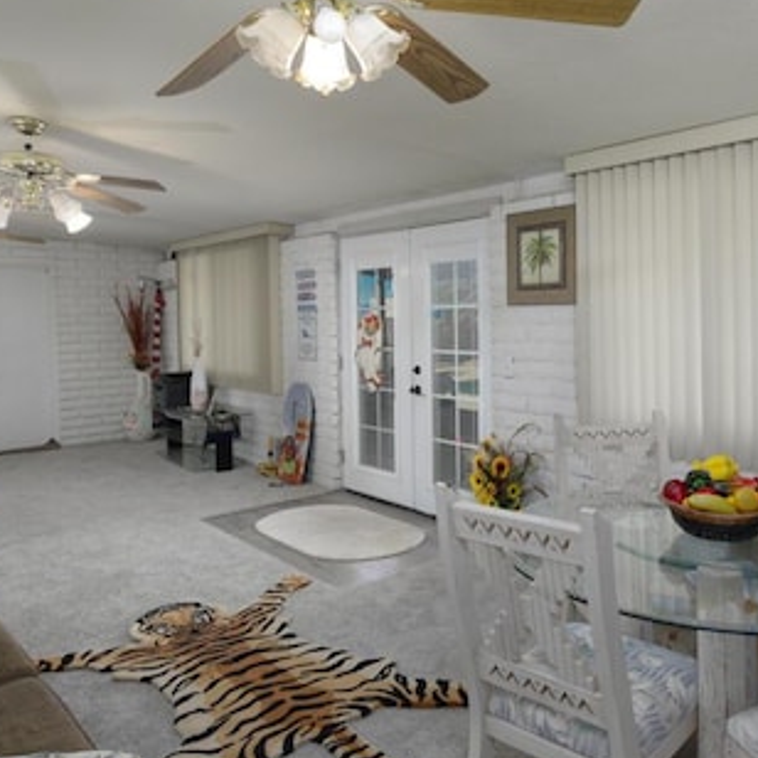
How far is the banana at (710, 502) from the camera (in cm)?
183.5
